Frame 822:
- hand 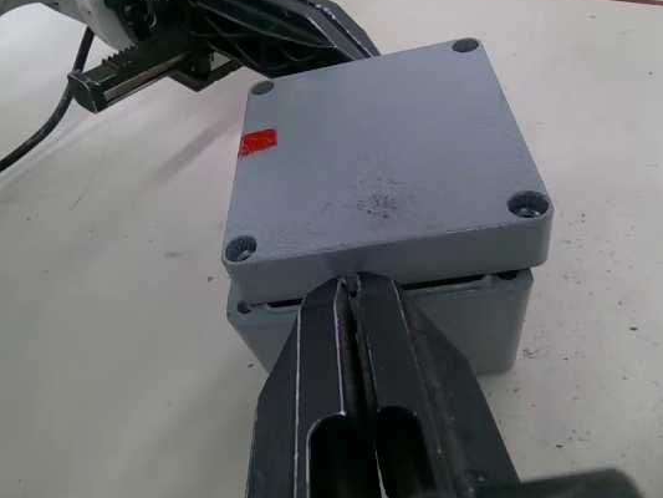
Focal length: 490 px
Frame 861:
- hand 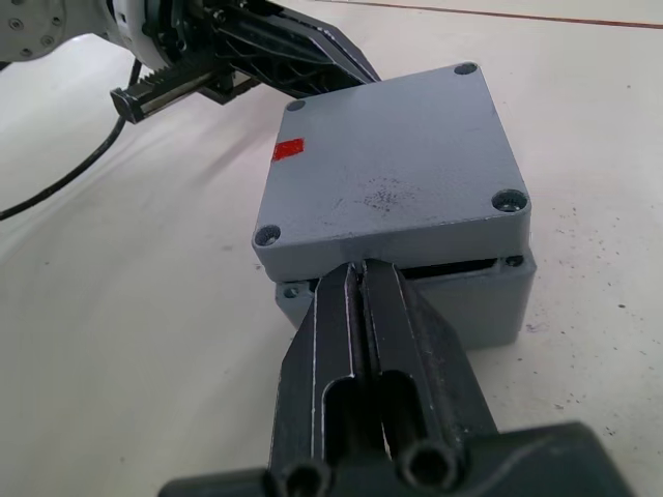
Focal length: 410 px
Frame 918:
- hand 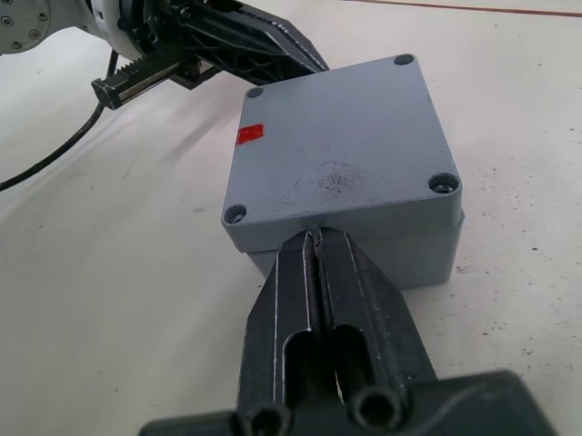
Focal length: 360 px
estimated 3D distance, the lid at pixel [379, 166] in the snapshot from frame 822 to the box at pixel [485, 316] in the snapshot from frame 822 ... 0.041 m
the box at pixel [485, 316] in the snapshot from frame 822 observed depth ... 0.110 m
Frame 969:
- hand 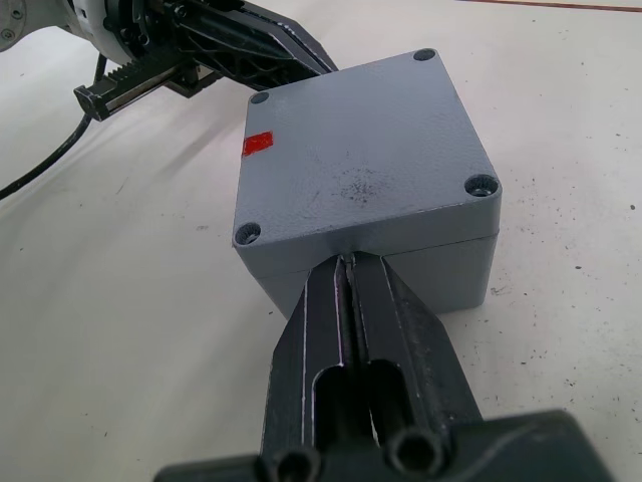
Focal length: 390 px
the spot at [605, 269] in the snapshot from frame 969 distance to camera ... 0.141 m
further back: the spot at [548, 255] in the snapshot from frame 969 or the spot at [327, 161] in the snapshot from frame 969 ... the spot at [548, 255] in the snapshot from frame 969
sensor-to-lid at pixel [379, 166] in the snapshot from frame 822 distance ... 0.111 m
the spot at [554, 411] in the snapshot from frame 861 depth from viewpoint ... 0.118 m
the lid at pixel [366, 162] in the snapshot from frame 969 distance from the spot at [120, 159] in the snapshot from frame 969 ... 0.178 m
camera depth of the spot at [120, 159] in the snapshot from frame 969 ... 0.226 m
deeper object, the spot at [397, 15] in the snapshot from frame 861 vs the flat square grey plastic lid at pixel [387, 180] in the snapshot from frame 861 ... the spot at [397, 15] in the snapshot from frame 861
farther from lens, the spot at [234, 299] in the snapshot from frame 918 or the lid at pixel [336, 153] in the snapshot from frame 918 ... the spot at [234, 299] in the snapshot from frame 918
